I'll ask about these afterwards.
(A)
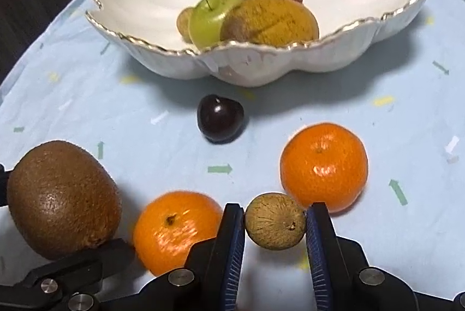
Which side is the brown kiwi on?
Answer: left
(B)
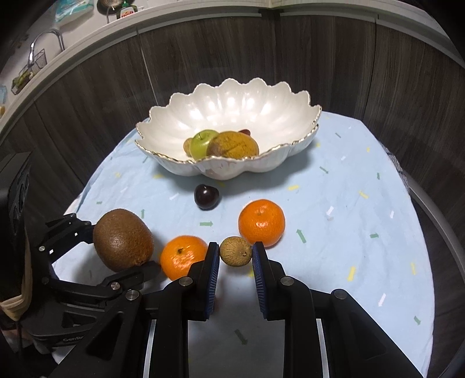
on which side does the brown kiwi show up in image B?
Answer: left
